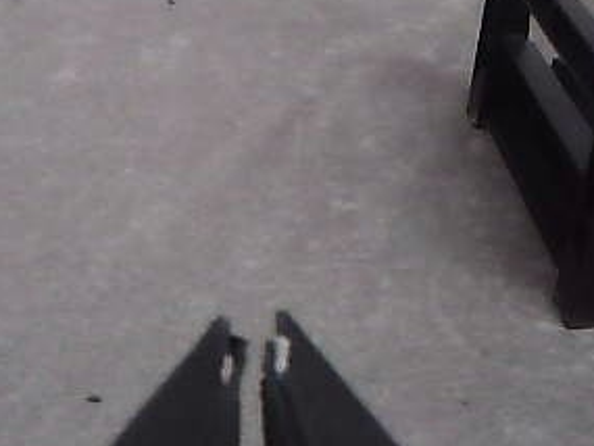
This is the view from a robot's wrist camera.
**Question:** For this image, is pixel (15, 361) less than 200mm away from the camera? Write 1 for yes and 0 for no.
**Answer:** 0

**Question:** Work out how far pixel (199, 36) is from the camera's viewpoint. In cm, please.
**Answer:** 45.1

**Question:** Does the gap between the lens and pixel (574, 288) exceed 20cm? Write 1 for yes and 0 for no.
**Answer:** 1

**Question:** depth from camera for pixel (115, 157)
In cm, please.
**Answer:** 37.3

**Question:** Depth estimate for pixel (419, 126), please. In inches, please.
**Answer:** 15.7

